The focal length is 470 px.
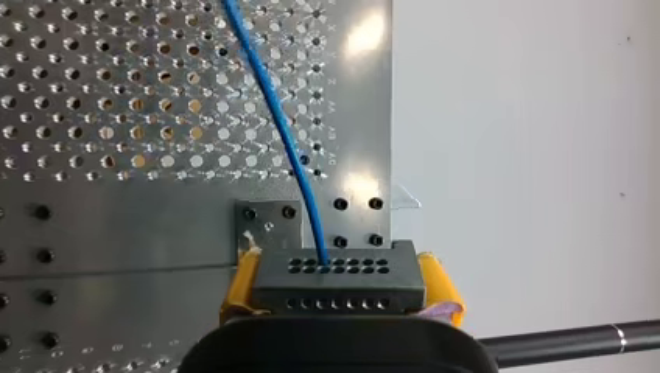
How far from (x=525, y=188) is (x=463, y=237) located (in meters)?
0.16

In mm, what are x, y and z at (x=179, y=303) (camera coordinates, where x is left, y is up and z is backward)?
(113, -78, -350)

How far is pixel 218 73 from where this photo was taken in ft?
1.13

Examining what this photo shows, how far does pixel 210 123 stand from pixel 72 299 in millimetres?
159

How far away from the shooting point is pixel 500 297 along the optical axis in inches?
35.69

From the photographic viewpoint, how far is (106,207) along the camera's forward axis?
334 mm

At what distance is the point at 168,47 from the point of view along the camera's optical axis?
33.6 centimetres

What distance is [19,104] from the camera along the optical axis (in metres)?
0.32

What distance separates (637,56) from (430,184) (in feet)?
1.69

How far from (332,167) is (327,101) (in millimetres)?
51

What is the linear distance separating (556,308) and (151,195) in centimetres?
86.1

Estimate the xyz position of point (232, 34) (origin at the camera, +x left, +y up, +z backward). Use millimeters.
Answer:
(72, 120, -343)

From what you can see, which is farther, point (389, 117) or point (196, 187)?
point (389, 117)

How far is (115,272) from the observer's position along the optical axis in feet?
1.11

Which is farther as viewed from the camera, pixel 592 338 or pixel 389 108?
pixel 592 338

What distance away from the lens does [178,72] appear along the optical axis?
0.34 meters

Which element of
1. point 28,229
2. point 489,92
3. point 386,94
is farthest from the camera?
point 489,92

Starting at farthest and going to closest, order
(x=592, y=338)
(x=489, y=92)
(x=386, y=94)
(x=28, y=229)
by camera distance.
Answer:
(x=489, y=92), (x=592, y=338), (x=386, y=94), (x=28, y=229)

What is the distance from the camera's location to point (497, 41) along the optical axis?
2.856 ft

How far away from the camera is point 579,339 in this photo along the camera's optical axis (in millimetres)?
469

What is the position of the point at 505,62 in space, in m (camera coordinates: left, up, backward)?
(-0.323, 0.255, -0.877)

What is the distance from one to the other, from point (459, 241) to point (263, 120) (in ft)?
2.02

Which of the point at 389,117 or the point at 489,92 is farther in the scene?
the point at 489,92
